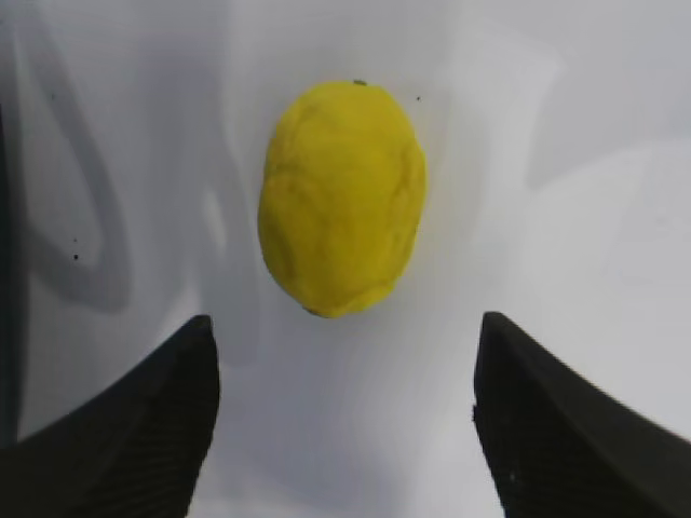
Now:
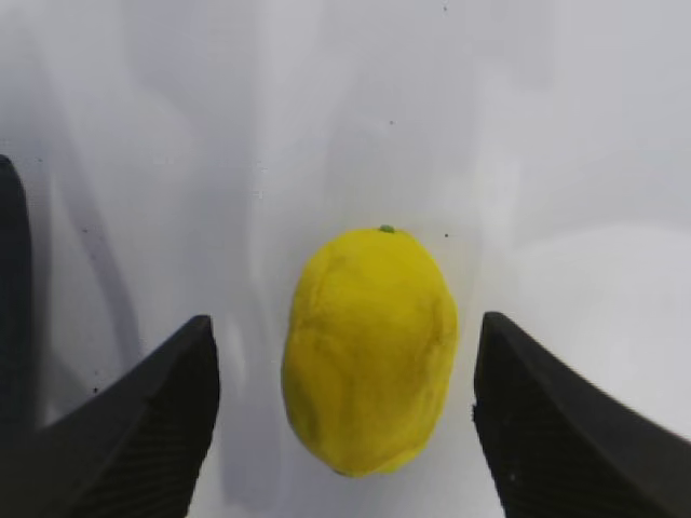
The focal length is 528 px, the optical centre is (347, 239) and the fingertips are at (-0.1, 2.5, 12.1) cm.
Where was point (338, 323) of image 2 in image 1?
[312, 167]
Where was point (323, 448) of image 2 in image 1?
[297, 284]
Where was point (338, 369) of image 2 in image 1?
[312, 210]
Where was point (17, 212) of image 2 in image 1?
out of view
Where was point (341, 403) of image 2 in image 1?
[315, 241]
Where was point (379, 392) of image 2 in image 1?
[351, 231]
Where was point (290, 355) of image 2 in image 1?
[266, 200]
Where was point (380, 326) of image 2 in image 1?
[352, 170]
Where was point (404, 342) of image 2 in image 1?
[375, 186]
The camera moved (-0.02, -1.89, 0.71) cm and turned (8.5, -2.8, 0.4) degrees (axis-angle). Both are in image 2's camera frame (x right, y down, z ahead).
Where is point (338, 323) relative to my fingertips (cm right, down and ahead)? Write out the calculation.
Match in image 1: (312, 167)
Lens distortion: small
Corrected for the turn = (312, 167) rotated by (-8.5, 2.8, -0.4) degrees = (338, 246)
Parallax in y = 246 - 323 = -77 px
Pixels from centre = 246 - 239 = 7 px
Depth = (focal length · move down - pixels from centre · move ahead) / parallax = (528 · (-1.89) - 7 · 0.71) / (-77) = (-997.92 - 4.97) / (-77) = -1002.89 / (-77) = 13.0 cm
Right of the camera = (x - centre x) · depth / focal length = (338 - 347) · 13.0 / 528 = -0.2 cm
Down from the camera = (y - centre y) · depth / focal length = (323 - 239) · 13.0 / 528 = 2.1 cm
From the fingertips = (right, down, depth) - fingertips = (-0.2, 2.1, 13.0) - (-0.1, 2.5, 12.1) = (-0.1, -0.4, 0.9) cm
Would closing now pinch that exact spot? maybe
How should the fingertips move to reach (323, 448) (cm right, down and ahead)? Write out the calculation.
Match in image 1: (297, 284)
Lens distortion: small
Corrected for the turn = (297, 284) rotated by (-8.5, 2.8, -0.4) degrees = (323, 364)
Parallax in y = 364 - 448 = -84 px
Pixels from centre = 364 - 239 = 125 px
Depth = (focal length · move down - pixels from centre · move ahead) / parallax = (528 · (-1.89) - 125 · 0.71) / (-84) = (-997.92 - 88.75) / (-84) = -1086.67 / (-84) = 12.9 cm
Right of the camera = (x - centre x) · depth / focal length = (323 - 347) · 12.9 / 528 = -0.6 cm
Down from the camera = (y - centre y) · depth / focal length = (448 - 239) · 12.9 / 528 = 5.1 cm
From the fingertips = (right, down, depth) - fingertips = (-0.6, 5.1, 12.9) - (-0.1, 2.5, 12.1) = (-0.5, 2.6, 0.8) cm
Would closing now pinch that exact spot? no
